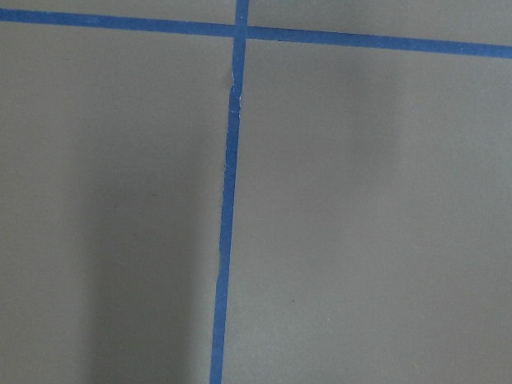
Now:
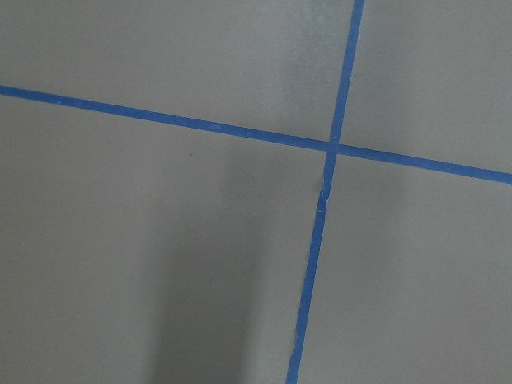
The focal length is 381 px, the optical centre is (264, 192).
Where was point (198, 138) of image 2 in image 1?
[73, 38]
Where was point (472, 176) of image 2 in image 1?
[407, 50]
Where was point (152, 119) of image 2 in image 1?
[12, 19]
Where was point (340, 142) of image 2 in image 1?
[248, 23]
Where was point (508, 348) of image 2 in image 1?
[453, 240]
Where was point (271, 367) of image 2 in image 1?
[197, 292]
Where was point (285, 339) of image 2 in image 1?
[209, 260]
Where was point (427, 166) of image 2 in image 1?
[354, 43]
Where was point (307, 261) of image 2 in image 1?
[224, 172]
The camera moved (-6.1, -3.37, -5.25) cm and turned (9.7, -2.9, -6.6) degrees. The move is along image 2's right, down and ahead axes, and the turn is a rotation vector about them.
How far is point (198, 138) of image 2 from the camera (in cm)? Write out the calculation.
In image 1: (73, 38)
Lens distortion: small
Corrected for the turn = (73, 38) rotated by (-9.7, 2.9, 6.6) degrees = (120, 93)
Shift in x = 120 - 198 = -78 px
Pixels from centre = 120 - 264 = -144 px
Depth = (focal length * move right - pixels from centre * move ahead) / shift = (381 * (-6.1) - (-144) * (-5.25)) / (-78) = (-2324.1 - 756) / (-78) = -3080.1 / (-78) = 39.5 cm
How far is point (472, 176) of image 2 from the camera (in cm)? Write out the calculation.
In image 1: (407, 50)
Lens distortion: small
Corrected for the turn = (407, 50) rotated by (-9.7, 2.9, 6.6) degrees = (434, 135)
Shift in y = 135 - 176 = -41 px
Pixels from centre = 135 - 192 = -57 px
Depth = (focal length * move down - pixels from centre * move ahead) / shift = (381 * (-3.37) - (-57) * (-5.25)) / (-41) = (-1283.97 - 299.25) / (-41) = -1583.22 / (-41) = 38.6 cm
